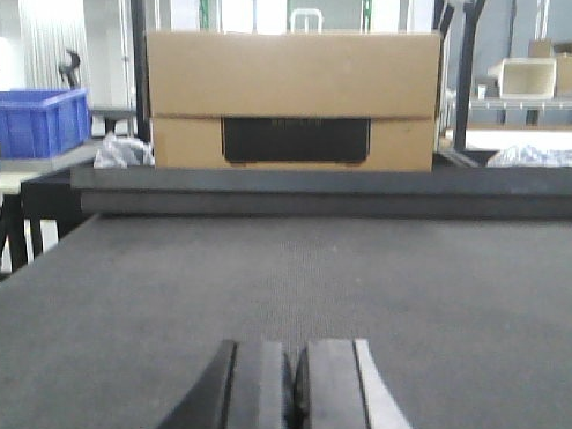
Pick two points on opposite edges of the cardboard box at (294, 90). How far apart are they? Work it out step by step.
Actual size ≈ 20.7 cm
Edges: (294, 35), (294, 168)
Size in pixels = 168 - 35 = 133 px
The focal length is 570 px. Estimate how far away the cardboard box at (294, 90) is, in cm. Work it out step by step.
Distance = focal length * actual size / size in pixels = 570 * 20.7 / 133 = 88.7 cm
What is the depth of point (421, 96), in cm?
90.9
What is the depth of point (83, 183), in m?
0.904
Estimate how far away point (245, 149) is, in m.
0.912
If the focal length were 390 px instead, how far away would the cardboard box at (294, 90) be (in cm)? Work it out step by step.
Distance = focal length * actual size / size in pixels = 390 * 20.7 / 133 = 60.7 cm
